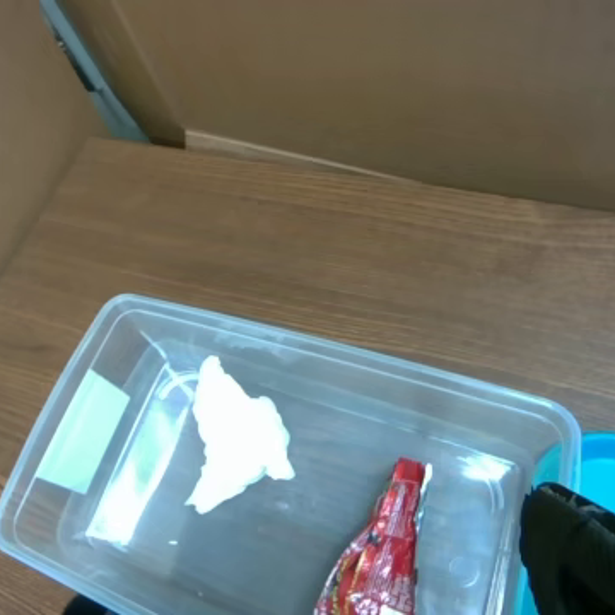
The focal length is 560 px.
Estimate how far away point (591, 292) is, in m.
0.434
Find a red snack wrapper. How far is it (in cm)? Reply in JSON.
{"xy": [373, 574], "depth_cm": 34.7}
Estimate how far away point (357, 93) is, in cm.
48.6
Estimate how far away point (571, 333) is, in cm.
42.3
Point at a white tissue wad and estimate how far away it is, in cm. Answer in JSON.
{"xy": [241, 427], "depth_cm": 39.3}
